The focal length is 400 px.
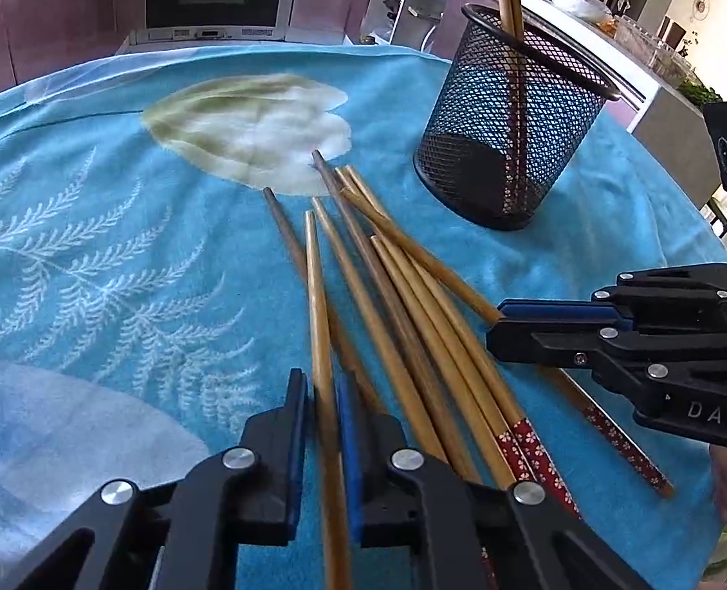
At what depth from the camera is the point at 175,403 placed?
0.11m

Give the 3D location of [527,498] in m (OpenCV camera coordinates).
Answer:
(0.034, 0.041, 0.068)

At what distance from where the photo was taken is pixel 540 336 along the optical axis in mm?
140

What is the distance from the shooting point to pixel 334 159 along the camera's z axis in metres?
0.21

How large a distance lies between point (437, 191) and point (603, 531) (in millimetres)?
189

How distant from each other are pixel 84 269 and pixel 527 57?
0.20 m

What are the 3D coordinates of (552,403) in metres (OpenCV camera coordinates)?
(0.083, 0.047, 0.154)

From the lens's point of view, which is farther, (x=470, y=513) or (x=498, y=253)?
(x=498, y=253)

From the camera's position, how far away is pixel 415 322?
0.15 metres

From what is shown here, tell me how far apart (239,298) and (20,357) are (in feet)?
0.29

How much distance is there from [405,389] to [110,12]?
2.13 meters

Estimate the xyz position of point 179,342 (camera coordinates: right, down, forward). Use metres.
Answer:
(-0.063, 0.017, 0.126)

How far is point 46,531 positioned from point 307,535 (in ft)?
0.27

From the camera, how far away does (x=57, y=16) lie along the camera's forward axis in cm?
72.2

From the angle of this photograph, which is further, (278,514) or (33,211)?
(33,211)

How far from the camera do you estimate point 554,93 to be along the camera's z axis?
14.3 cm

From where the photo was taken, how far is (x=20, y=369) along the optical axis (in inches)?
3.89

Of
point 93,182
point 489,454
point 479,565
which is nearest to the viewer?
point 479,565

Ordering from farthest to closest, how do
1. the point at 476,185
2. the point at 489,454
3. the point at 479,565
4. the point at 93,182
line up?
the point at 476,185, the point at 93,182, the point at 489,454, the point at 479,565

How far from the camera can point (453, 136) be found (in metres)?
0.19

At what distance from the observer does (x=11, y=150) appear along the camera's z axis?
146 mm

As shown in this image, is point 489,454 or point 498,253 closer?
point 489,454

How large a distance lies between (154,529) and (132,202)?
0.14 meters
